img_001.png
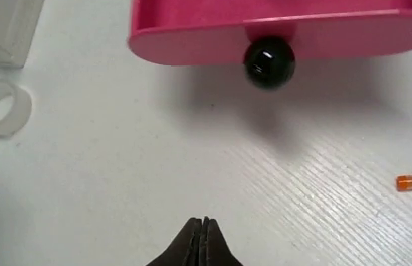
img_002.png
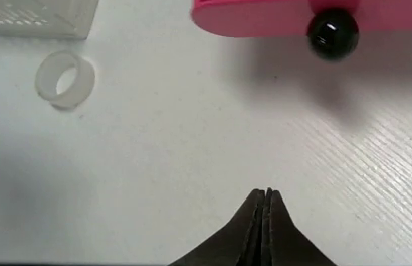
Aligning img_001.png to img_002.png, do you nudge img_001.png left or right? Right
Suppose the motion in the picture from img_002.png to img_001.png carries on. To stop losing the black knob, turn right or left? Left
